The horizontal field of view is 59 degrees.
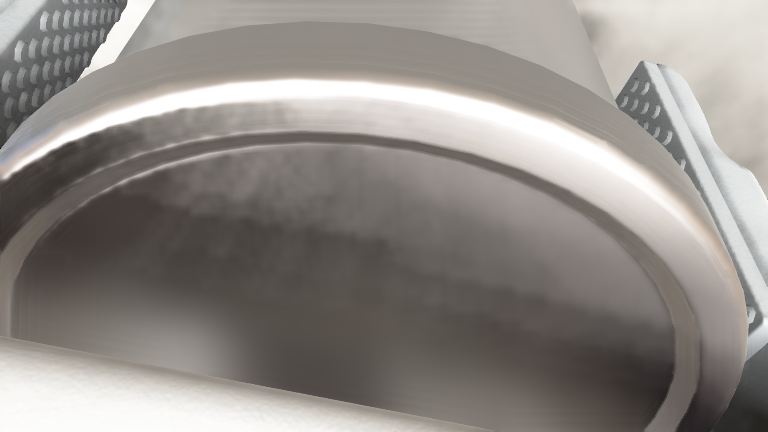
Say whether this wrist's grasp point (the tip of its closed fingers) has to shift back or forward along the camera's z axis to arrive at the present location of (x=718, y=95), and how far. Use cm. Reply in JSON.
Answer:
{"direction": "forward", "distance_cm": 3.5}

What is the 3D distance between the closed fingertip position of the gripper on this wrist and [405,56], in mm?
92

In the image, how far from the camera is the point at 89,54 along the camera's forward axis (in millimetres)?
119

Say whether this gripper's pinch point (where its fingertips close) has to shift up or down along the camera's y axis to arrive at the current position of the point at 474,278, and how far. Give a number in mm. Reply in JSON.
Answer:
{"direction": "down", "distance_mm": 44}

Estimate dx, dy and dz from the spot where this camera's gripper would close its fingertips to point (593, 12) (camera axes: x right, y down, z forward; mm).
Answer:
(49, -11, 21)

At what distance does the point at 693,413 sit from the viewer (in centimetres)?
7.9

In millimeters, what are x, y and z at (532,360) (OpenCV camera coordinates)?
(17, 16, 76)

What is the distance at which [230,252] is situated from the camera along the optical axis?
0.214 ft

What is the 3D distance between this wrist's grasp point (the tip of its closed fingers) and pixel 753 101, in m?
0.103

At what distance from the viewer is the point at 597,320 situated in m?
0.071

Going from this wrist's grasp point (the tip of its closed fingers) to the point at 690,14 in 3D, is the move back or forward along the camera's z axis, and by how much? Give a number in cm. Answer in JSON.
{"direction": "forward", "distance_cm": 2.0}

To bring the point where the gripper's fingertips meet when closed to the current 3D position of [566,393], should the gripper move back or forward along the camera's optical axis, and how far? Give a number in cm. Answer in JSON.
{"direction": "back", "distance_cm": 6.1}

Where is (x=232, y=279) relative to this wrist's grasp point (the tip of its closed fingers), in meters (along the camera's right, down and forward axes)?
(-0.016, 0.044, -0.073)

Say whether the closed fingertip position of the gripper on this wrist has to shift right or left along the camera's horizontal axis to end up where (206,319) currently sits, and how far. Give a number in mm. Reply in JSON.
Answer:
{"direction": "left", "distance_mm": 20}

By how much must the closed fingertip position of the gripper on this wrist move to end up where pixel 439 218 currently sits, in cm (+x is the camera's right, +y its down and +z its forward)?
(0.4, 3.8, -8.0)

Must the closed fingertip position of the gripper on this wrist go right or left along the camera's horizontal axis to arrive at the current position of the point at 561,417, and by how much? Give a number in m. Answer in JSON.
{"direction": "right", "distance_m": 0.021}

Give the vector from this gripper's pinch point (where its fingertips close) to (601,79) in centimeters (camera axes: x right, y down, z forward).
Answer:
(2.6, 2.1, -5.6)

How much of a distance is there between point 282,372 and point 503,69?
44 mm

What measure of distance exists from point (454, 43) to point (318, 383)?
4.4 centimetres

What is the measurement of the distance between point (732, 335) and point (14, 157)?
0.227ft
